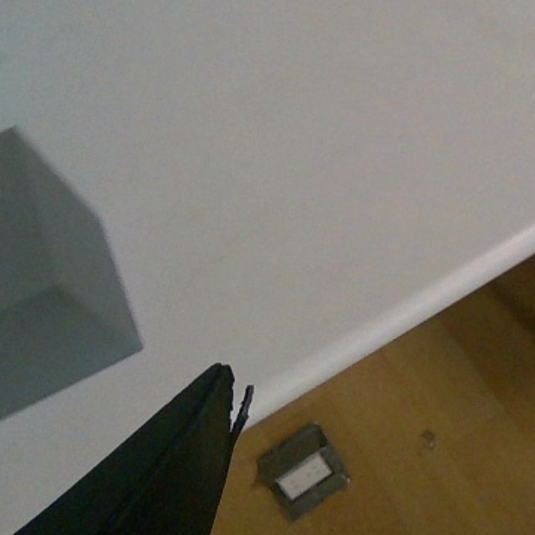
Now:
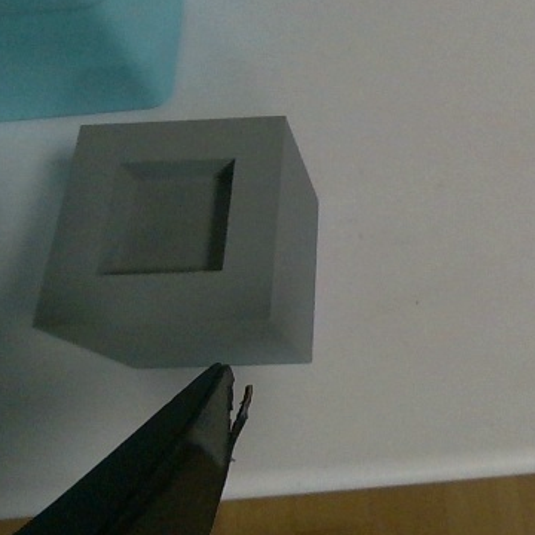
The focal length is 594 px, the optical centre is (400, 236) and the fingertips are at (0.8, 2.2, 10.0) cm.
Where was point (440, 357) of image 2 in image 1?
[263, 291]
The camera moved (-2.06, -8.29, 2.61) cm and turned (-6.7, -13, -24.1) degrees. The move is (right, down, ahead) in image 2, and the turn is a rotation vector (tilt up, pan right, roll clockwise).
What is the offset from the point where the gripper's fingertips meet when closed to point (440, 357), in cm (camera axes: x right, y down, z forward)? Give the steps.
Same point in image 1: (263, 291)
Lens distortion: small
Without the rotation = (263, 291) rotated by (6.7, 13, 24.1) degrees = (401, 191)
Disparity in y = 191 - 357 = -166 px
Pixels from centre = 191 - 236 = -45 px
Depth = (focal length · move down - pixels from centre · move ahead) / disparity = (594 · (-8.29) - (-45) · 2.61) / (-166) = (-4924.26 - (-117.45)) / (-166) = -4806.81 / (-166) = 29.0 cm
Right of the camera = (x - centre x) · depth / focal length = (440 - 400) · 29.0 / 594 = 2.0 cm
Down from the camera = (y - centre y) · depth / focal length = (357 - 236) · 29.0 / 594 = 5.9 cm
From the fingertips = (right, down, depth) - fingertips = (2.0, 5.9, 29.0) - (0.8, 2.2, 10.0) = (1.2, 3.7, 19.0) cm
Between the fingers? no
